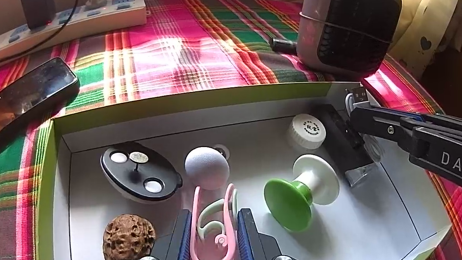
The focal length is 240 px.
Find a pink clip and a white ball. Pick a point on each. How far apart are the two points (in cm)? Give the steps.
Pink clip: at (214, 233), depth: about 11.0 cm
White ball: at (207, 163), depth: about 12.7 cm
Difference across the image: about 3.3 cm
Depth difference = 12.7 - 11.0 = 1.7 cm
Total distance = sqrt(difference across the image^2 + depth difference^2) = sqrt(3.3^2 + 1.7^2) = 3.7 cm
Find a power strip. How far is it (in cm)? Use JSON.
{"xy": [66, 24], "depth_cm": 23.0}
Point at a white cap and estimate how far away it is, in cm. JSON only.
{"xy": [307, 132], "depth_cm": 15.3}
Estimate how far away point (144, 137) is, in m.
0.152
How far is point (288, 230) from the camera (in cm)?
13.1
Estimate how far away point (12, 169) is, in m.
0.133
